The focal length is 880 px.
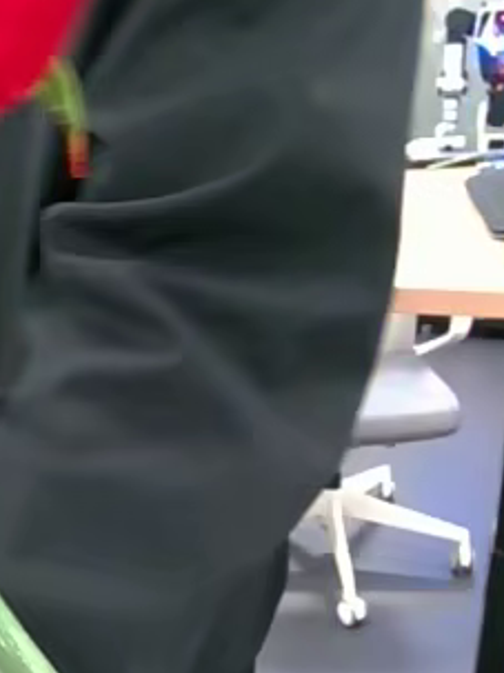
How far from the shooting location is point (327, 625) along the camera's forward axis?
188.2 centimetres

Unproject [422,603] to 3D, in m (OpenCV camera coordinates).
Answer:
(0.383, 0.602, 1.982)

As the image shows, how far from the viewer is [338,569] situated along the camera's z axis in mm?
1927

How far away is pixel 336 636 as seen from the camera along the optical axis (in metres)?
1.848

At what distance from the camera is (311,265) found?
29.4cm

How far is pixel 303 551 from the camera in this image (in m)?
2.176

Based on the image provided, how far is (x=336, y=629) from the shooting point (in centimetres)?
187.4

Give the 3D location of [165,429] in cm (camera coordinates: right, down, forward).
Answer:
(-2.7, 2.9, 26.7)

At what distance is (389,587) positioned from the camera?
203.6cm

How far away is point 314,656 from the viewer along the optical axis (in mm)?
1777

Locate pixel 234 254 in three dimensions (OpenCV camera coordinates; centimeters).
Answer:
(-0.6, -2.6, 28.8)

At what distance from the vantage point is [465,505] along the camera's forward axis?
2.423 meters
